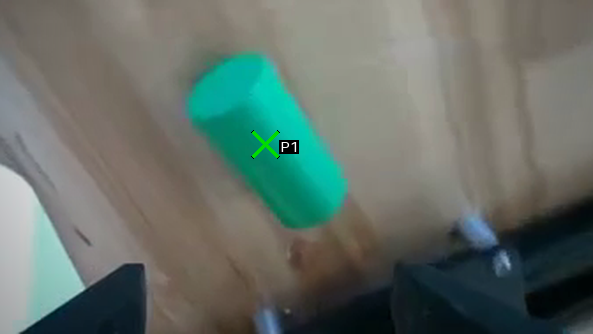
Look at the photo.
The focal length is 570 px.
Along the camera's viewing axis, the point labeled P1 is 18.8 centimetres out.
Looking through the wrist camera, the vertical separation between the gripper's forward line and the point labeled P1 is 0.3 centimetres up.
